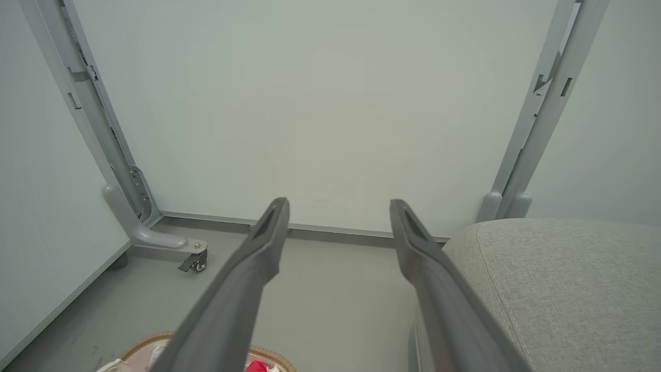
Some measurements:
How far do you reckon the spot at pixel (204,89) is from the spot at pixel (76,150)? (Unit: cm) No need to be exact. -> 30cm.
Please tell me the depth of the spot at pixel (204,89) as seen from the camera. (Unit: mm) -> 565mm.
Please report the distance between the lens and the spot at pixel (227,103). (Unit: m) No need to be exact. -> 0.57m.
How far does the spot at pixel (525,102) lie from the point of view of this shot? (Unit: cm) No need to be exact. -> 49cm.
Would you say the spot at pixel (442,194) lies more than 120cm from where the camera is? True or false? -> False.
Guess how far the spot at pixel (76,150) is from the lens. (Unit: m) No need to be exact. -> 0.52m.
